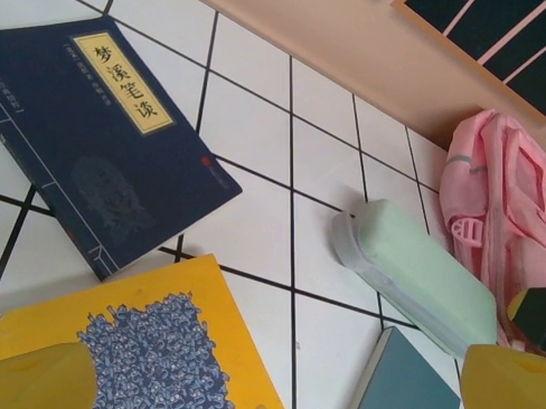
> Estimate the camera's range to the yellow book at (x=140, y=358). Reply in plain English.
24.6 cm or so.
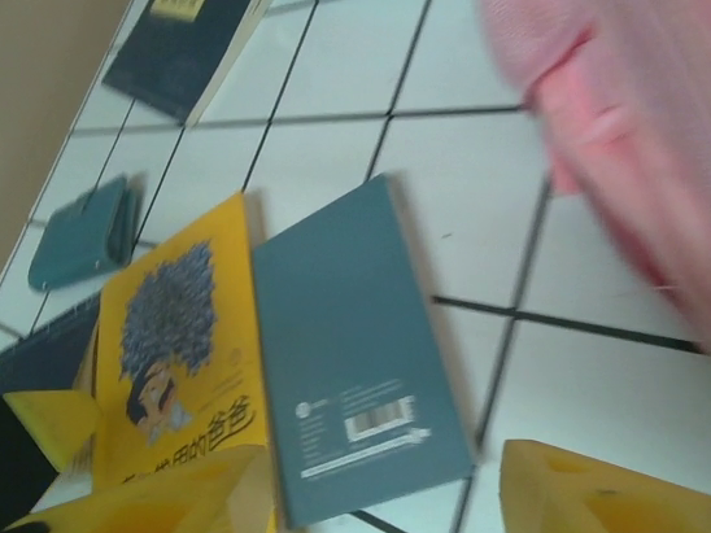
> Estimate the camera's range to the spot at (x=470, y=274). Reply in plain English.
23.0 cm or so.
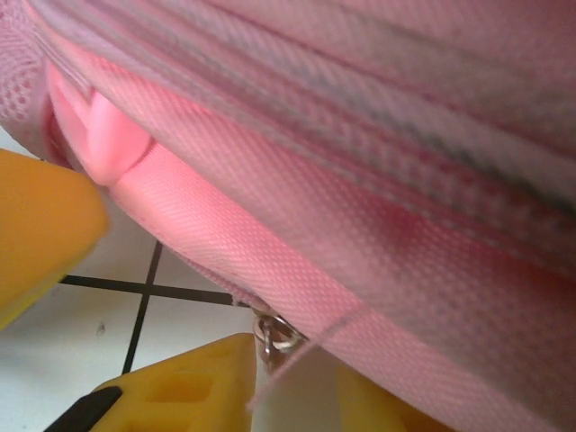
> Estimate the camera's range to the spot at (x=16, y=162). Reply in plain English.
6.7 cm or so.
